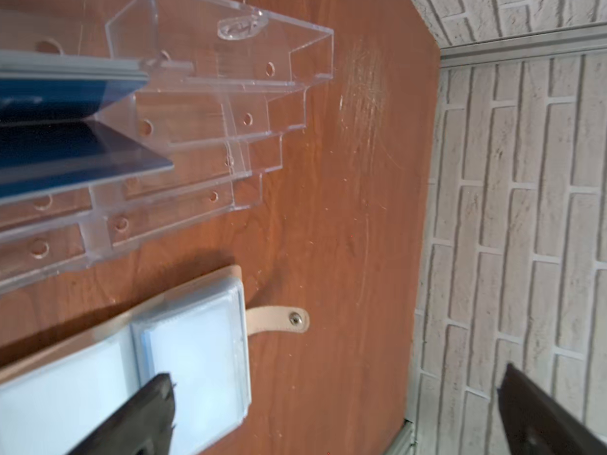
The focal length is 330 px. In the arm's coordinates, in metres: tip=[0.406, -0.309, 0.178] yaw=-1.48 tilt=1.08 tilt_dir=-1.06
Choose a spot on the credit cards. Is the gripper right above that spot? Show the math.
Credit cards: at (3, 95)
Where the gripper would land: (84, 281)
Offset right in the image ≈ -0.044 m
Offset up in the image ≈ 0.077 m
Image right, in the arm's axes = (cos(yaw), sin(yaw)) = (cos(-1.48), sin(-1.48)) = (0.091, -0.996)
Image up, in the arm's axes = (-sin(yaw), cos(yaw)) = (0.996, 0.091)
Move = offset right · image right + offset up · image up = -0.044 · (0.091, -0.996) + 0.077 · (0.996, 0.091) = (0.073, 0.051) m
Target = tip + move = (0.406, -0.309) + (0.073, 0.051) = (0.479, -0.258) m
Distance to move = √(0.073² + 0.051²) = 0.089 m
Lined up (within 0.02 m)? 0.089 ≥ 0.02, so no
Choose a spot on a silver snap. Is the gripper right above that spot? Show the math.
Silver snap: at (295, 319)
Where the gripper would land: (84, 281)
Offset right in the image ≈ 0.135 m
Offset up in the image ≈ -0.065 m
Image right, in the arm's axes = (cos(yaw), sin(yaw)) = (cos(-1.48), sin(-1.48)) = (0.091, -0.996)
Image up, in the arm's axes = (-sin(yaw), cos(yaw)) = (0.996, 0.091)
Move = offset right · image right + offset up · image up = 0.135 · (0.091, -0.996) + (-0.065) · (0.996, 0.091) = (-0.052, -0.140) m
Target = tip + move = (0.406, -0.309) + (-0.052, -0.140) = (0.354, -0.449) m
Distance to move = √((-0.052)² + (-0.140)²) = 0.149 m
Lined up (within 0.02 m)? 0.149 ≥ 0.02, so no
